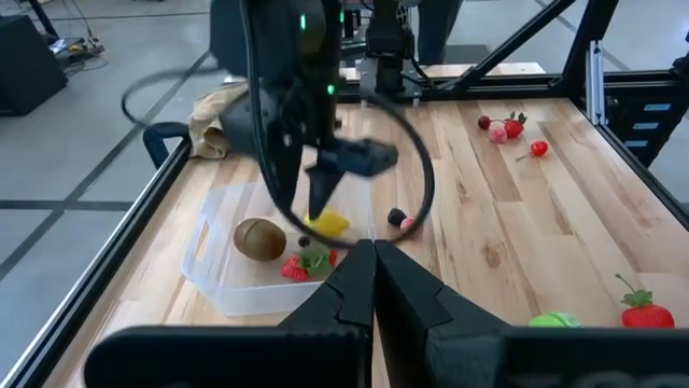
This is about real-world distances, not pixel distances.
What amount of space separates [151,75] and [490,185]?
10.946 feet

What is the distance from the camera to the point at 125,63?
337.0 cm

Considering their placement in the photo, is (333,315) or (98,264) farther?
(98,264)

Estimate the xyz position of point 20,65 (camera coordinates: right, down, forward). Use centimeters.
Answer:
(-249.0, -100.7, 264.0)

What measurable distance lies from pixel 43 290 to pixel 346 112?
158.8 centimetres

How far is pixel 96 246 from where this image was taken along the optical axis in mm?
1631

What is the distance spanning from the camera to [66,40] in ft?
11.456

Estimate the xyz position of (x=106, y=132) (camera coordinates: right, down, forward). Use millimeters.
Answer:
(-1698, -459, 2433)

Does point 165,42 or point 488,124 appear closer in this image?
point 488,124

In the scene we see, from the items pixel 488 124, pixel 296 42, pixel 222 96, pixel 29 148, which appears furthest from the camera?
pixel 29 148

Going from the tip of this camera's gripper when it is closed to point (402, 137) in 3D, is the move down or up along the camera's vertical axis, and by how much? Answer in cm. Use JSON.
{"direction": "up", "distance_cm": 12.6}

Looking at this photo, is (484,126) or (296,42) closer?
(296,42)

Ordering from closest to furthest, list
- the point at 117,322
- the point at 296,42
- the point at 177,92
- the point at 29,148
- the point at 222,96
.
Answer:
1. the point at 296,42
2. the point at 117,322
3. the point at 222,96
4. the point at 29,148
5. the point at 177,92

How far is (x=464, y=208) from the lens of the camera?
0.485 metres

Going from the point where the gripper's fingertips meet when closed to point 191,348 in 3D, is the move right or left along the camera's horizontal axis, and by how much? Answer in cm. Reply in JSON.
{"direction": "left", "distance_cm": 2.5}

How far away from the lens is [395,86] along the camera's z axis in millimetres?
722

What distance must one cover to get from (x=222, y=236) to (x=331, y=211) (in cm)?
15.1

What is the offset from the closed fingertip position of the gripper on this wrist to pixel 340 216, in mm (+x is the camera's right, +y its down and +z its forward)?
(-18, 5, 345)

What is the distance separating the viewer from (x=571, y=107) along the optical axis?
684mm

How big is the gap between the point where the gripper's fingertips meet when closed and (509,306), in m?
0.328

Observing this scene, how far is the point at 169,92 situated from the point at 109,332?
2.920 meters

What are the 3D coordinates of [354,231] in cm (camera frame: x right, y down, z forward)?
(1.0, 4.5, 46.2)

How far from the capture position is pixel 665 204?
47.2 cm

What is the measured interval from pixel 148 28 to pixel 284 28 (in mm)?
4864

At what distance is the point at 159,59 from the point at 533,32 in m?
3.636

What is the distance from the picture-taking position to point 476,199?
1.630ft

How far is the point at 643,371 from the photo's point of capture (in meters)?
0.036
